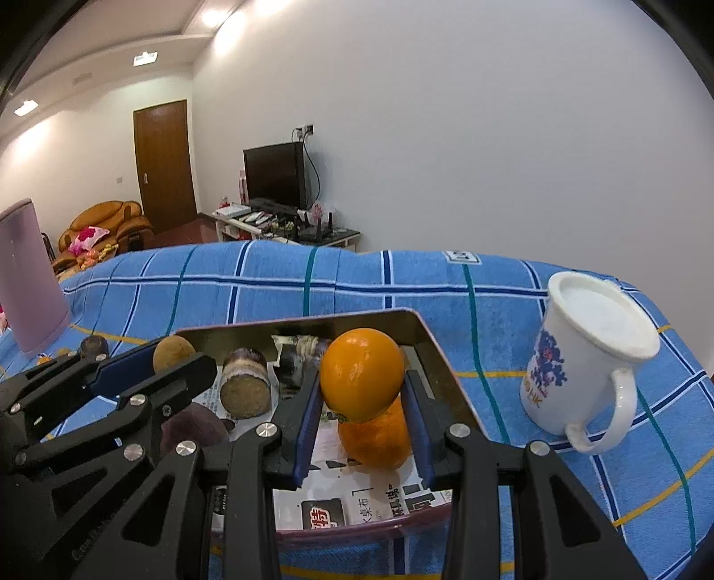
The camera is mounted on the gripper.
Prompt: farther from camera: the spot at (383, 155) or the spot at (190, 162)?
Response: The spot at (190, 162)

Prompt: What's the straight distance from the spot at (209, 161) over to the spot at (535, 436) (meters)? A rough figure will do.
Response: Approximately 3.9 m

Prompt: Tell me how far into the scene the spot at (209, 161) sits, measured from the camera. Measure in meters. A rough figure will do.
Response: Approximately 2.8 m

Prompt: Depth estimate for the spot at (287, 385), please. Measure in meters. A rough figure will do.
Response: Approximately 0.2 m

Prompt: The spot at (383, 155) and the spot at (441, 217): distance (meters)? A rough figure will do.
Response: Approximately 0.4 m

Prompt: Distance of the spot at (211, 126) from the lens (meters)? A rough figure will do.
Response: Approximately 2.5 m

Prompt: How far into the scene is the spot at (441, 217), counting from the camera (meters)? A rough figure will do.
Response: Approximately 1.2 m

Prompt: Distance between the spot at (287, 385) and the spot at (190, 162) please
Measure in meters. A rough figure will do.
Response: Approximately 4.7 m

